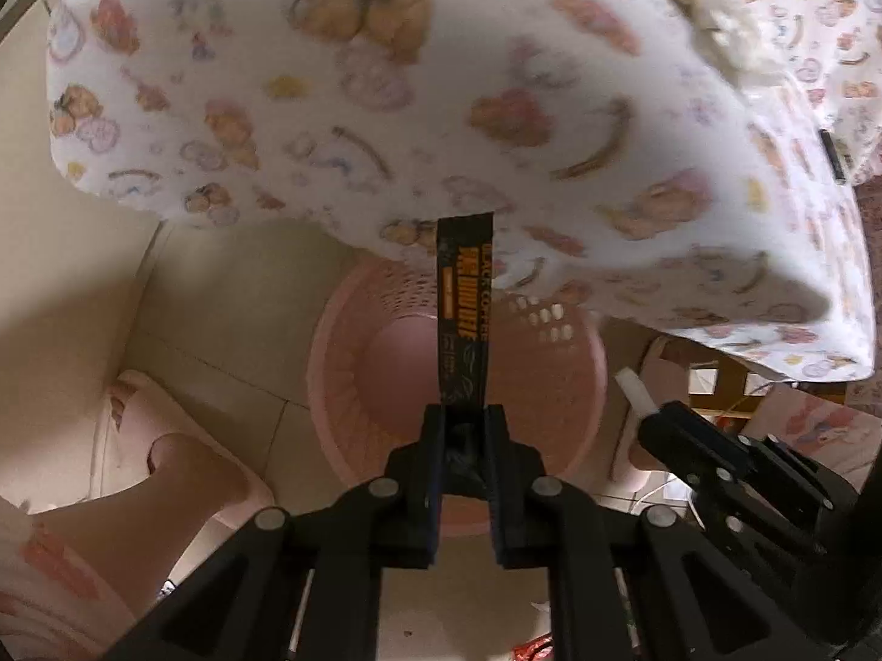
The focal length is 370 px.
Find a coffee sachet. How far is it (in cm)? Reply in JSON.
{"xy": [465, 311], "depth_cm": 11.7}
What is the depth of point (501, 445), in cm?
9.8
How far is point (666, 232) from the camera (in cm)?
12.0
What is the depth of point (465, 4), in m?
0.067
